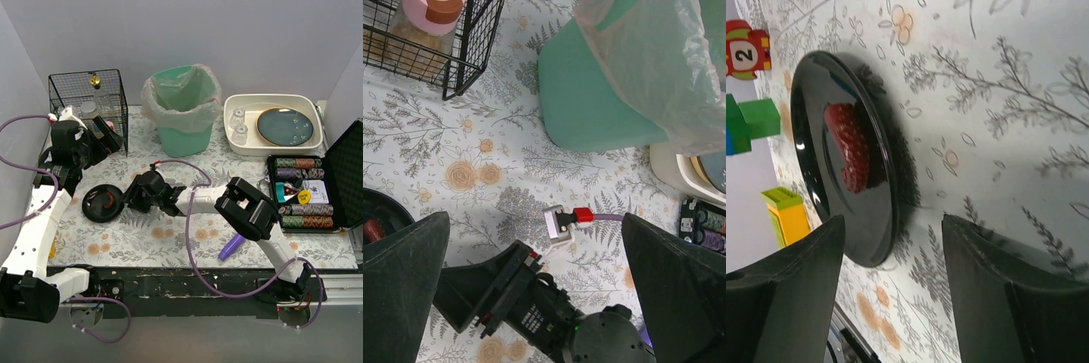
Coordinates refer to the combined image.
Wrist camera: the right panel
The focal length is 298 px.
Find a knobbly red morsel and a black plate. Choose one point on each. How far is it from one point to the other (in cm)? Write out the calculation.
Knobbly red morsel: at (852, 148), depth ~ 17.6 cm
Black plate: at (820, 83), depth ~ 19.6 cm
Difference in the image plane ~ 5.1 cm
Depth difference = 19.6 - 17.6 = 2.0 cm
Total distance = sqrt(difference in the image plane**2 + depth difference**2) = sqrt(5.1**2 + 2.0**2) = 5.5 cm
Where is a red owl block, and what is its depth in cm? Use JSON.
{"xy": [728, 50], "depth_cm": 28.4}
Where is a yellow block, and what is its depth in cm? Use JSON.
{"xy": [790, 216], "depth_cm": 37.1}
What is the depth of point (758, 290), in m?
0.060
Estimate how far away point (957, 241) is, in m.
0.114
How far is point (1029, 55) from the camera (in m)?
0.095
